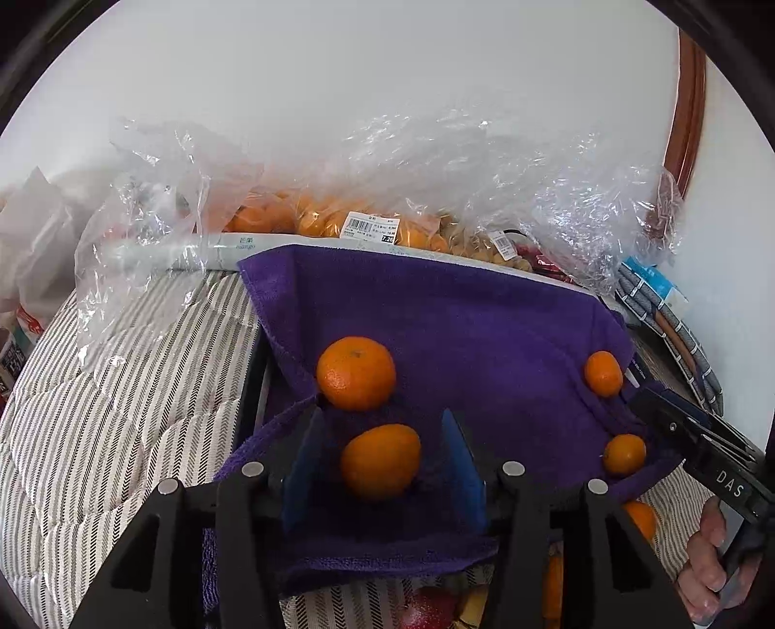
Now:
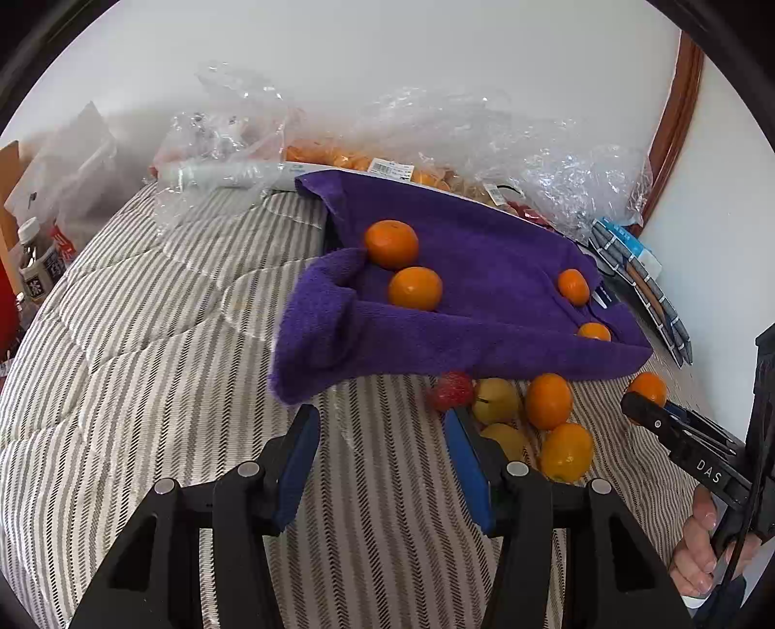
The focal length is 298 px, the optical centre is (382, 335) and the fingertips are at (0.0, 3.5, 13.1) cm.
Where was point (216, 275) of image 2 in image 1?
[141, 424]
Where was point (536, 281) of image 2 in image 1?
[559, 374]
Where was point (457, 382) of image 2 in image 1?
[432, 611]
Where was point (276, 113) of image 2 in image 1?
[196, 181]
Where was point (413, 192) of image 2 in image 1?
[395, 265]
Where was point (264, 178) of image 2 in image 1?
[206, 262]
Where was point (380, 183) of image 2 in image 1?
[351, 258]
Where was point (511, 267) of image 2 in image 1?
[528, 359]
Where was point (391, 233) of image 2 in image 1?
[351, 366]
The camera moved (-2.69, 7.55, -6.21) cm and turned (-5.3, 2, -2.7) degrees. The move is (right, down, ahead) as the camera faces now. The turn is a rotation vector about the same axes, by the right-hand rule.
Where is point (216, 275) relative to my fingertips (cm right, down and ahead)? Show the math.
Same point in image 1: (141, 424)
Lens distortion: too large to triangulate
Depth by eye ≈ 18.3 cm
Right of the camera ≈ -11.7 cm
Down from the camera ≈ -4.3 cm
From the fingertips = (right, down, depth) - fingertips = (-11.7, -4.3, 18.3) - (0.0, 3.5, 13.1) = (-11.7, -7.8, 5.2) cm
Would the fingertips close on that exact spot? no
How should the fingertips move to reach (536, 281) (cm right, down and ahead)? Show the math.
Same point in image 1: (559, 374)
Lens distortion: too large to triangulate
Depth by eye ≈ 28.0 cm
Right of the camera ≈ 16.2 cm
Down from the camera ≈ -5.7 cm
From the fingertips = (right, down, depth) - fingertips = (16.2, -5.7, 28.0) - (0.0, 3.5, 13.1) = (16.2, -9.2, 14.9) cm
Would the fingertips close on that exact spot? no
